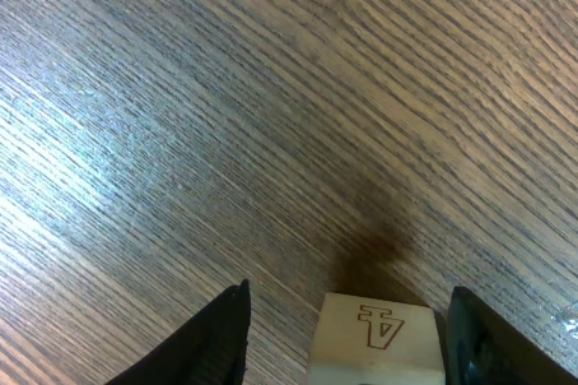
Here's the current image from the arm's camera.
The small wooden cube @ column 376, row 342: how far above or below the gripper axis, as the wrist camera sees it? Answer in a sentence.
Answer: The small wooden cube @ column 376, row 342 is 8 millimeters down.
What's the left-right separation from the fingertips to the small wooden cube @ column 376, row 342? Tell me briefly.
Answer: Close to 7 millimeters right.
